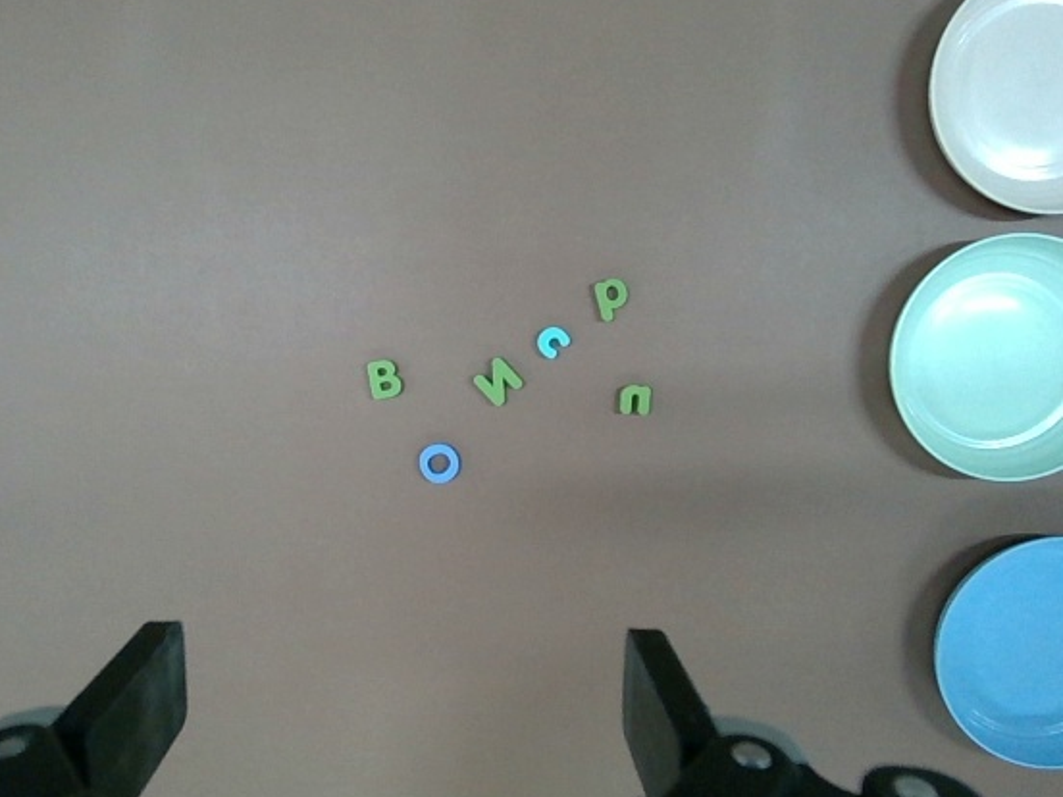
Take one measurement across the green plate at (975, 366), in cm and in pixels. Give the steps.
Real span ≈ 18.8 cm
Edges: (976, 243), (976, 476)
Span in pixels = 476 − 243 = 233 px
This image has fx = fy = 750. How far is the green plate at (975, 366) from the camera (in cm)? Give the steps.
Depth = focal length × real span ÷ span in pixels = 750 × 18.8 ÷ 233 = 60.5 cm
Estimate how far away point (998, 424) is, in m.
0.61
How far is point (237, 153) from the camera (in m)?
0.60
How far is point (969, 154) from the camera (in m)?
0.59
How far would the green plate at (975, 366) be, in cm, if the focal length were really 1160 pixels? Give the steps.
Depth = focal length × real span ÷ span in pixels = 1160 × 18.8 ÷ 233 = 93.6 cm
